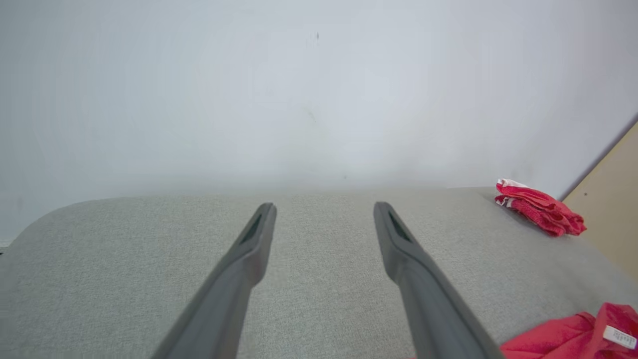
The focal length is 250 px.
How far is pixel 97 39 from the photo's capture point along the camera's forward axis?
0.381 metres

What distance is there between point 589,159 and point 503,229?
98.1 centimetres

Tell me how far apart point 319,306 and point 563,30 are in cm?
92.0

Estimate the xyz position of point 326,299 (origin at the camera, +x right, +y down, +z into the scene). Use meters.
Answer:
(0.011, 0.147, 0.279)

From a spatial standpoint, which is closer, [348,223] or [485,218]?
[348,223]

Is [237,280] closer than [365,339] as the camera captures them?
Yes

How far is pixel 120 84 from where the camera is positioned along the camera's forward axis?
0.426 meters

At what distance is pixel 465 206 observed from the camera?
50.8 cm

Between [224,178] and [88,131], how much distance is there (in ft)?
0.881

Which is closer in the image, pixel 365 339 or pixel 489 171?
pixel 365 339

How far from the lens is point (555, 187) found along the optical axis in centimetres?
103.6

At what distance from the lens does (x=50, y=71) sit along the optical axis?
1.263 ft

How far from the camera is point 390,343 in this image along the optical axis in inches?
9.85

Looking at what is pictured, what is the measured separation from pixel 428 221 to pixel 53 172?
0.746m

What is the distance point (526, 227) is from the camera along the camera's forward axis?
483 millimetres

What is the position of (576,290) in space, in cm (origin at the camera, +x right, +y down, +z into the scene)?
(41.1, 18.9, 36.0)

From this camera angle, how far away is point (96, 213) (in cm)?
34.8
